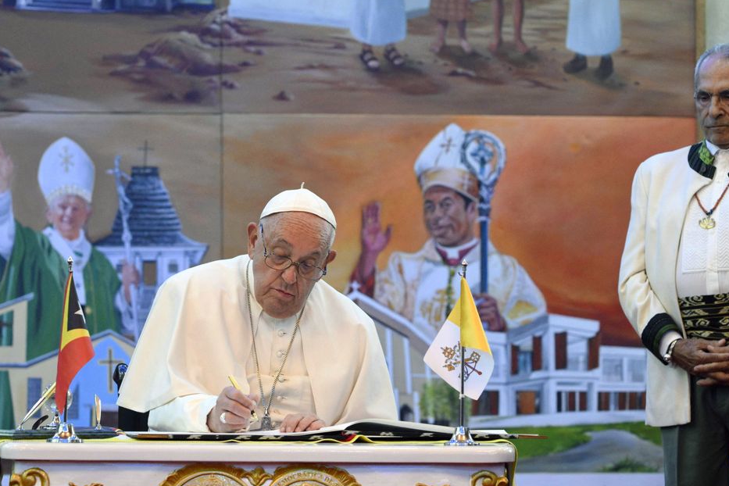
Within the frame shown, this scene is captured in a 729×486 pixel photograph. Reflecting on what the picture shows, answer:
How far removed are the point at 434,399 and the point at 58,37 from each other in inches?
110

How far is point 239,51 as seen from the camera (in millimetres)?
12163

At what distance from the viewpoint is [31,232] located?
39.4 feet

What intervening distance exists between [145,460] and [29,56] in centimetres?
728

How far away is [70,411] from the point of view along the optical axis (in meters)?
11.9

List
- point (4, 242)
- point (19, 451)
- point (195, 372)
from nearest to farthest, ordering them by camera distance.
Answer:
point (19, 451), point (195, 372), point (4, 242)

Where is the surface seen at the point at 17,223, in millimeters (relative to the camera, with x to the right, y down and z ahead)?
(-1843, -102, 11988)

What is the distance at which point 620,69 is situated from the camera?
1233cm

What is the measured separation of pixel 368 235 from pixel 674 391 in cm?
490

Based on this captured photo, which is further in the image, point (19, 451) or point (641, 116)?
point (641, 116)

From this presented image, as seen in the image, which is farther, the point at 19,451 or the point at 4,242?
the point at 4,242

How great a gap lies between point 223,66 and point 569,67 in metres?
1.89

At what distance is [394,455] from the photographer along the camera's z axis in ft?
16.8

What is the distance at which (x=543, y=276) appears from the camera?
40.2 ft

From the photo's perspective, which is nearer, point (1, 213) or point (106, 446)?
point (106, 446)

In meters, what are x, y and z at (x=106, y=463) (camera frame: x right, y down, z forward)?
(-0.58, 0.50, 5.09)

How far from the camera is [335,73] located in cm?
1222

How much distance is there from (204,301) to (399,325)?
5.11 metres

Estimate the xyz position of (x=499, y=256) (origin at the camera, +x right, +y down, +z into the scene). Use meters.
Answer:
(0.74, 0.07, 12.26)

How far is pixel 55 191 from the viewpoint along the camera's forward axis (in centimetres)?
1205

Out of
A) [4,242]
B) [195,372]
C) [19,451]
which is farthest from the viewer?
[4,242]

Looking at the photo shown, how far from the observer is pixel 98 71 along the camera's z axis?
1211 cm

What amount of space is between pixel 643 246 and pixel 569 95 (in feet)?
14.6
